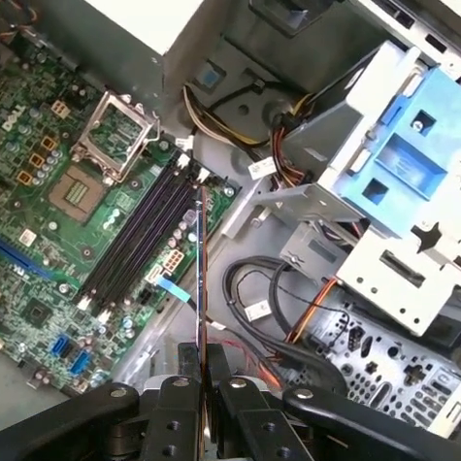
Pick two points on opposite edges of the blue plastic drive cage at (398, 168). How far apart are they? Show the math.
True size ≈ 8.3 cm
Endpoints: (365, 215), (459, 86)
Size in pixels = √((459 − 365)² + (215 − 86)²) = 160 px
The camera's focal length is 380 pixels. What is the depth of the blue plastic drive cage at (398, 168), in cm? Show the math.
Distance = focal length × true size / size in pixels = 380 × 8.3 / 160 = 19.7 cm
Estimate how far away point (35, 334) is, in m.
0.348
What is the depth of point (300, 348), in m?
0.314
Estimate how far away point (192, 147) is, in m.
0.345
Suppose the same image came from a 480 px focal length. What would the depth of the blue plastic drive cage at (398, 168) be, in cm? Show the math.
Distance = focal length × true size / size in pixels = 480 × 8.3 / 160 = 24.9 cm
